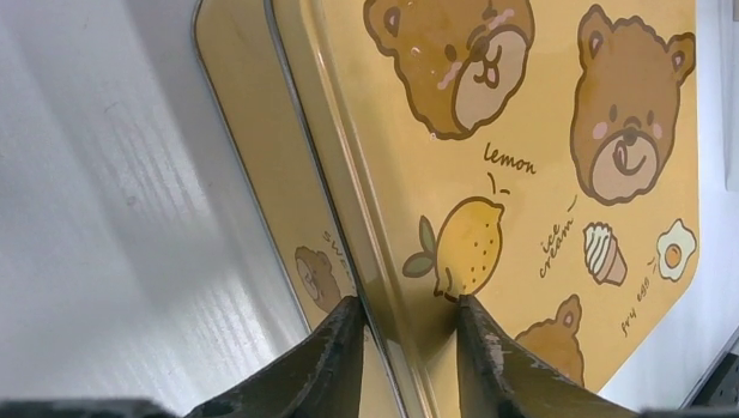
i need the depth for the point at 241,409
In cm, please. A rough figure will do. Close to 7 cm.
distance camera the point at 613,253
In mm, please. Around 185 mm.
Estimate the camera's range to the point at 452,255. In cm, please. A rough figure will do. Somewhere near 14 cm.
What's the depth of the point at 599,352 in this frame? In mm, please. 187 mm, roughly.
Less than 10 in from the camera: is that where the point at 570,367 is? Yep
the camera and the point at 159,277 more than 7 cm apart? Yep
